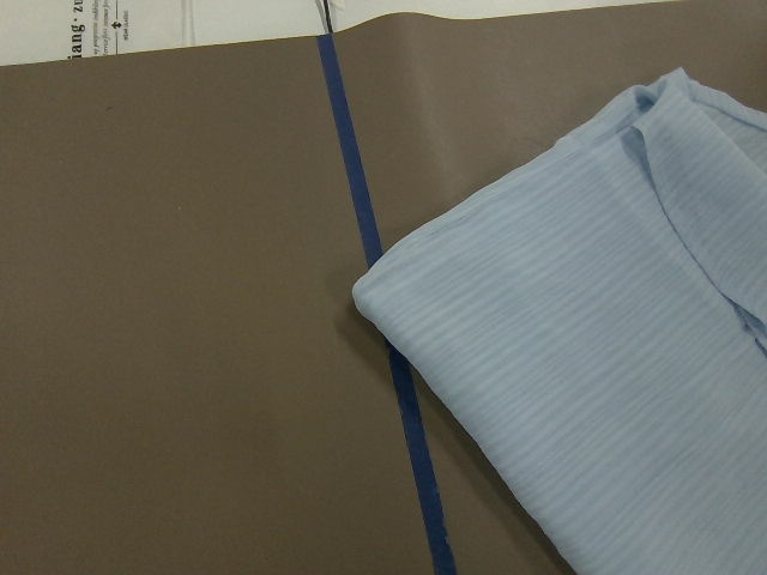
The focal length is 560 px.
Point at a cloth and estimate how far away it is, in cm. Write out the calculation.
Pixel: (579, 308)
Edges: (560, 140), (560, 551)
Size in pixels = 551 - 140 = 411 px
Actual size: about 23.0 cm
Distance = focal length * actual size / size in pixels = 560 * 23.0 / 411 = 31.3 cm
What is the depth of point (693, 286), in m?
0.32
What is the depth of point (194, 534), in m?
0.26
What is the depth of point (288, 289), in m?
0.30
